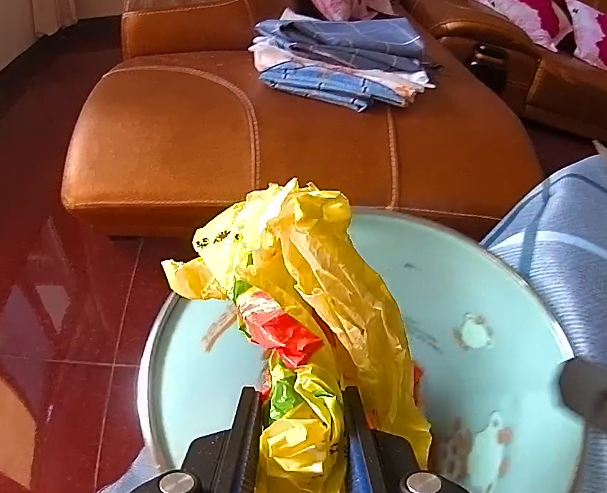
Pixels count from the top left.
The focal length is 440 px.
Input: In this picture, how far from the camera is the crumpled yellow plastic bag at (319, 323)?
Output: 10.7 cm
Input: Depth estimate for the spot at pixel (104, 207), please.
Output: 74.7 cm
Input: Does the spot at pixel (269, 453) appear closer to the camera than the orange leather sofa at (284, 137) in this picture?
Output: yes
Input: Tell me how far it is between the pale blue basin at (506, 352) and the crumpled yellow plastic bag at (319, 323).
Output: 19.5 cm
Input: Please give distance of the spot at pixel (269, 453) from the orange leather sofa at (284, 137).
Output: 74.2 cm
